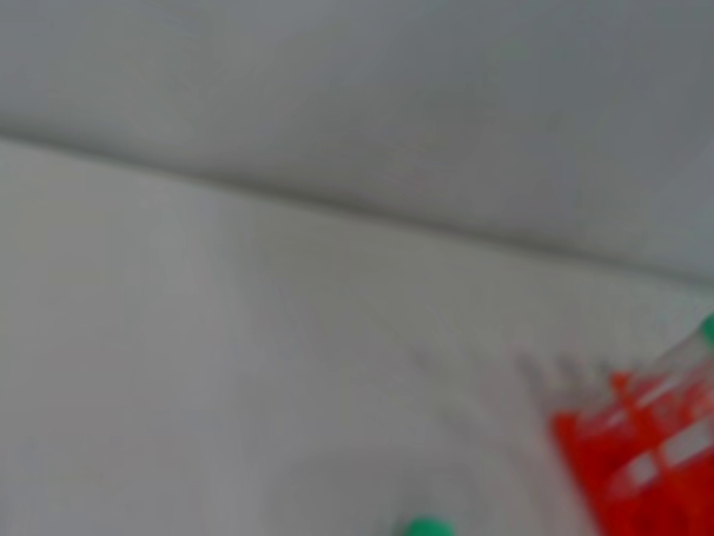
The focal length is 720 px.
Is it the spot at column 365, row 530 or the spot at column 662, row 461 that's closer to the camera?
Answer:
spot at column 365, row 530
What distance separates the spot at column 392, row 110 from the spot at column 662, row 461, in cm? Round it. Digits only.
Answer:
24
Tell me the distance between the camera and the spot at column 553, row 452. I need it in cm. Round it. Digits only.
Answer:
41
